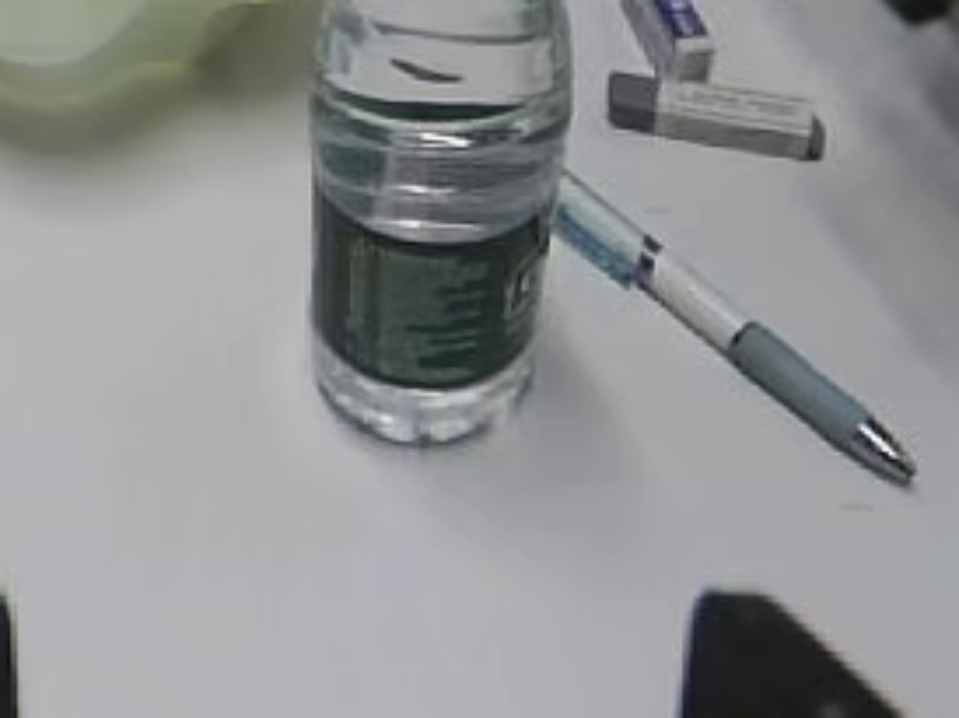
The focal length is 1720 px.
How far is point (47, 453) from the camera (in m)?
0.434
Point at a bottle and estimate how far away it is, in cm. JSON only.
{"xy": [439, 89], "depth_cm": 35.2}
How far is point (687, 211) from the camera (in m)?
0.493
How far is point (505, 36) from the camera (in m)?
0.348
